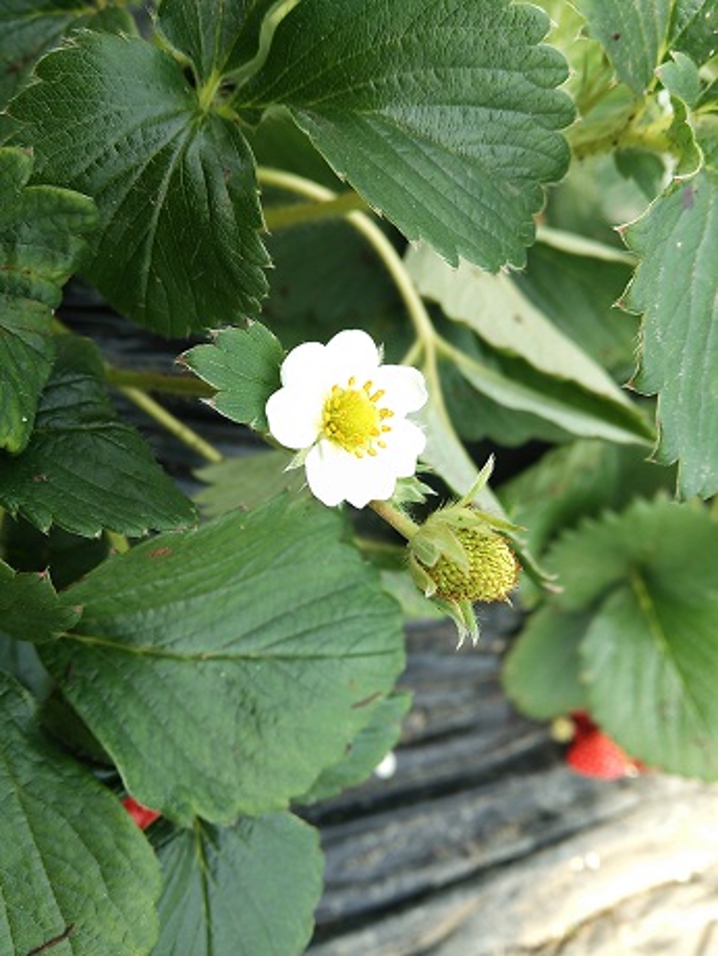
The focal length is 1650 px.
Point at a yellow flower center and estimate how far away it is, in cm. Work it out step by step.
Pixel: (355, 417)
Endpoints: (345, 388), (372, 455)
Size in the image = √((372 - 345)² + (455 - 388)²) = 72 px
True size ≈ 1.1 cm
Distance = focal length · true size / size in the image = 1650 · 1.1 / 72 = 25.2 cm
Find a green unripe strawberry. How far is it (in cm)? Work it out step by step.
Pixel: (478, 569)
Endpoints: (434, 583), (515, 558)
Size in the image = √((515 - 434)² + (583 - 558)²) = 85 px
True size ≈ 1.2 cm
Distance = focal length · true size / size in the image = 1650 · 1.2 / 85 = 23.3 cm
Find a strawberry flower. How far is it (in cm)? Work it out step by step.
Pixel: (349, 417)
Endpoints: (318, 343), (380, 500)
Size in the image = √((380 - 318)² + (500 - 343)²) = 169 px
True size ≈ 2.6 cm
Distance = focal length · true size / size in the image = 1650 · 2.6 / 169 = 25.4 cm
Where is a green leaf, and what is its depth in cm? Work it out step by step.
Pixel: (231, 660)
Endpoints: (94, 730), (376, 585)
Size in the image = √((376 - 94)² + (730 - 585)²) = 317 px
True size ≈ 5.3 cm
Distance = focal length · true size / size in the image = 1650 · 5.3 / 317 = 27.6 cm
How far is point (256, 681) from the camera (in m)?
0.276
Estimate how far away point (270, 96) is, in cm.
26.4
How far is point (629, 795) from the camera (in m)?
0.467
